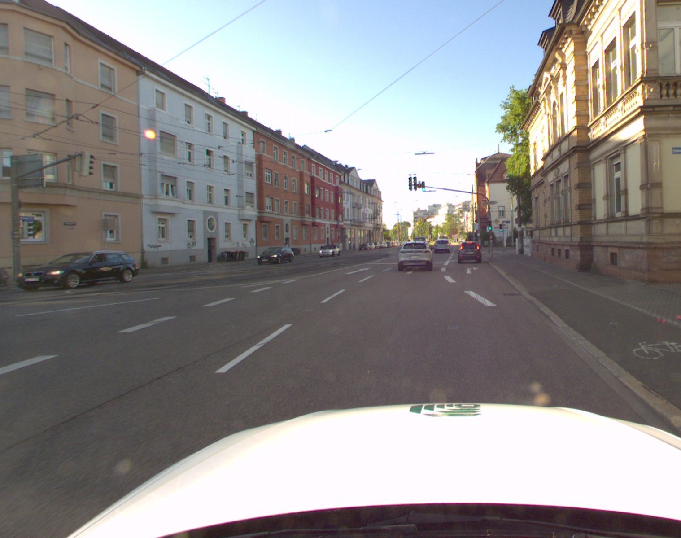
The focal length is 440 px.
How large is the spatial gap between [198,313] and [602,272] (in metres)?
13.3

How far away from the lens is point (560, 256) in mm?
19562

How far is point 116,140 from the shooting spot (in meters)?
34.1

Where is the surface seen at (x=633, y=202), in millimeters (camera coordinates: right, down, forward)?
(9219, -2050, 12003)

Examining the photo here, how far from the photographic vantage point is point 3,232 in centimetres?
2879

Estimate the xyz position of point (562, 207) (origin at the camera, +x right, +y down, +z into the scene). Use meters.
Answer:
(10.54, -2.84, 18.79)

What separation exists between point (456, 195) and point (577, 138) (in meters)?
26.7

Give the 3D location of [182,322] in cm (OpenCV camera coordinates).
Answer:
(-277, 96, 906)

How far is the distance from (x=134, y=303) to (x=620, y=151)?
15.0 m

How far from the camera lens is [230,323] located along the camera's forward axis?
8844mm

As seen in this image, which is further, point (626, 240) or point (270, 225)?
point (270, 225)

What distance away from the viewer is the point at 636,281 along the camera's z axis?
11.5 metres

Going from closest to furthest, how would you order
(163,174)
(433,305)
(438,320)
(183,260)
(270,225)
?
(438,320)
(433,305)
(163,174)
(183,260)
(270,225)

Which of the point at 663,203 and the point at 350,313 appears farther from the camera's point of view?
the point at 663,203

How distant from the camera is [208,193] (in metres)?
45.4

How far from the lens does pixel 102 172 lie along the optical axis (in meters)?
33.4

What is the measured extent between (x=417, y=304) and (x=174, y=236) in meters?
33.7

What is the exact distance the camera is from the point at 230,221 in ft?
159

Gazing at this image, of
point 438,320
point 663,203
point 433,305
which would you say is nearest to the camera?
point 438,320

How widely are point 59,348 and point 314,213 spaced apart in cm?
6488

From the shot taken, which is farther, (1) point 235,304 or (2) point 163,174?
(2) point 163,174

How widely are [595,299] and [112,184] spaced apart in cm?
3355

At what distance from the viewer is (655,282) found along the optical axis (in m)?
10.8
